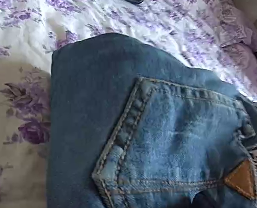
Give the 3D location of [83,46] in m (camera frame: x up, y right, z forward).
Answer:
(0.035, -0.026, 0.141)

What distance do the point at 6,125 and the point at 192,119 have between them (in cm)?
10.0

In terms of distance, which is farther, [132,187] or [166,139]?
[166,139]

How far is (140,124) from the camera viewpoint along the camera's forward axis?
0.106 m

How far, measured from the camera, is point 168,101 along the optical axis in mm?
118

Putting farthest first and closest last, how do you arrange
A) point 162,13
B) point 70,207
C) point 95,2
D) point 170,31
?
point 162,13 → point 170,31 → point 95,2 → point 70,207

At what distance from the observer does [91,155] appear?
9.3 centimetres

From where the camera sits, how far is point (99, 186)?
8.5 cm

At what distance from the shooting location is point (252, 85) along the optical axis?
2.511ft

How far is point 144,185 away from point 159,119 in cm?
3.2

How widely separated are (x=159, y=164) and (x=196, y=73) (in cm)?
6.8

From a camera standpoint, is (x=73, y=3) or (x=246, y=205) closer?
(x=246, y=205)

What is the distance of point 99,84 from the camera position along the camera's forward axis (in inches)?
4.64

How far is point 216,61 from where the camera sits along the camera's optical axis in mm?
628

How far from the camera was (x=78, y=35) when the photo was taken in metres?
0.247

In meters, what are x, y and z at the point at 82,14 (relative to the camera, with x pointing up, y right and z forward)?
(0.115, -0.055, 0.294)

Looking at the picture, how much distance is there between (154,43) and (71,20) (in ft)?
0.469

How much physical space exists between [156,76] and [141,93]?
0.016 m

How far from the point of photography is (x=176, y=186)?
10.1 cm

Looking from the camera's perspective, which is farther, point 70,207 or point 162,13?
point 162,13

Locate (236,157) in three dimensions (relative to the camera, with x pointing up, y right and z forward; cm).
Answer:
(-3.0, 6.5, 13.2)

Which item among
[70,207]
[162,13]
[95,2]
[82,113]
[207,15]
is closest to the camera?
[70,207]

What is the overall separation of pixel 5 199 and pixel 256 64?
0.972 meters
